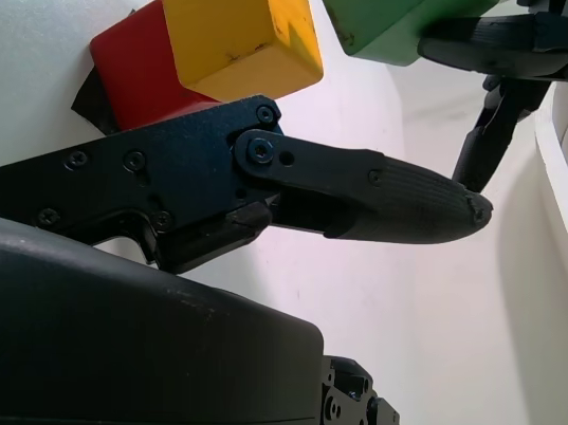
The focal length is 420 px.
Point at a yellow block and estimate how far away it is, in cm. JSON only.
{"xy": [241, 29], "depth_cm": 15.7}
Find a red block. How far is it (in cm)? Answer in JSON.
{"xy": [133, 57], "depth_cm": 18.6}
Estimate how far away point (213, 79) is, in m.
0.169
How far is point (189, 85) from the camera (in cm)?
16.9
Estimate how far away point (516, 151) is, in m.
0.775
